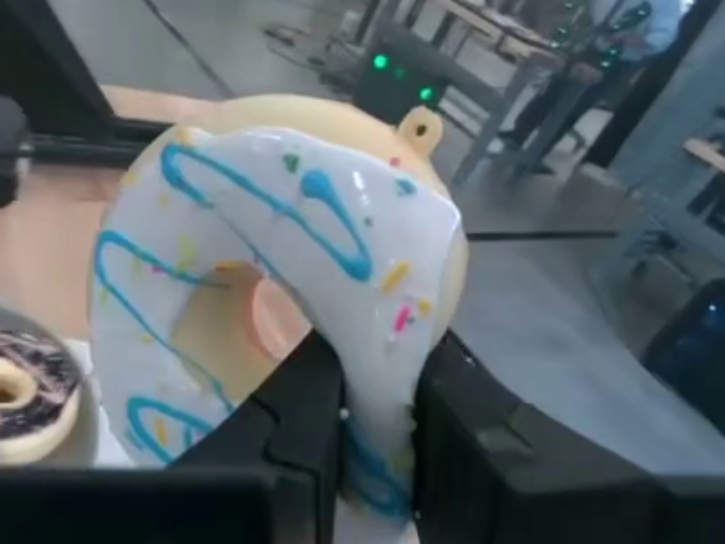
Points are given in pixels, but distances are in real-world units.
Length of the straight line joining the spot at pixel (263,73) and the spot at pixel (82,394)?
Approx. 3.33m.
Please report the distance between the lens and the spot at pixel (263,73).
Approx. 3.38m.
Please tell me whether the spot at pixel (37,266) or the spot at pixel (165,42) is farther from the camera.
The spot at pixel (165,42).
Check if the spot at pixel (141,232) is closer to camera than the spot at pixel (160,64). Answer yes or no.
Yes.
Let me know the depth of the spot at pixel (501,89).
Approx. 3.20m.
What is the depth value of the spot at pixel (82,394)?
Approx. 0.32m.
